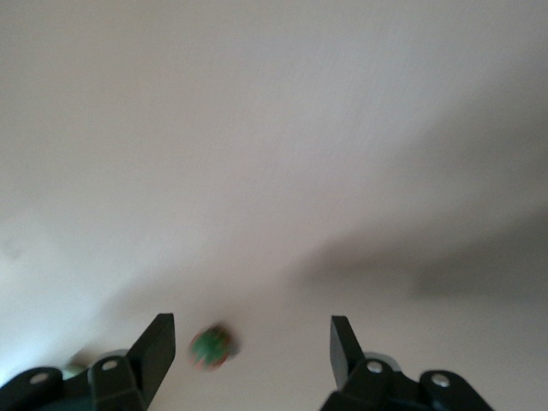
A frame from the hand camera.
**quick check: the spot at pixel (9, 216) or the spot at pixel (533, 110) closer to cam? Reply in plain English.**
Looks like the spot at pixel (533, 110).

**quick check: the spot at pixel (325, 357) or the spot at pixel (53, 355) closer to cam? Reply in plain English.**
Looks like the spot at pixel (325, 357).

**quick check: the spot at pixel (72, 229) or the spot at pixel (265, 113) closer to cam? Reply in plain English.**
Looks like the spot at pixel (265, 113).

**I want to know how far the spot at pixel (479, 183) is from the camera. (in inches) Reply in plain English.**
6.4in from the camera.

